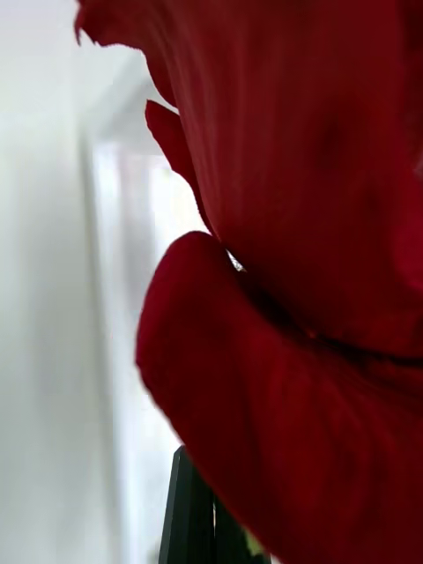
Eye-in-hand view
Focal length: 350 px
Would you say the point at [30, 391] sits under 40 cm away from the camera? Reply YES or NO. YES
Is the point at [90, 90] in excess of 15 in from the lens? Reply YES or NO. NO
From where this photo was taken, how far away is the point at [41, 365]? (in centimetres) That's 25.0 cm.
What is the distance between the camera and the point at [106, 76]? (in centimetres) 23.4 cm.
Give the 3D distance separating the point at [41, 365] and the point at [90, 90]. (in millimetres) That's roughly 196 mm.
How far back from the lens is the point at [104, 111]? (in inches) Depth: 9.3 in.
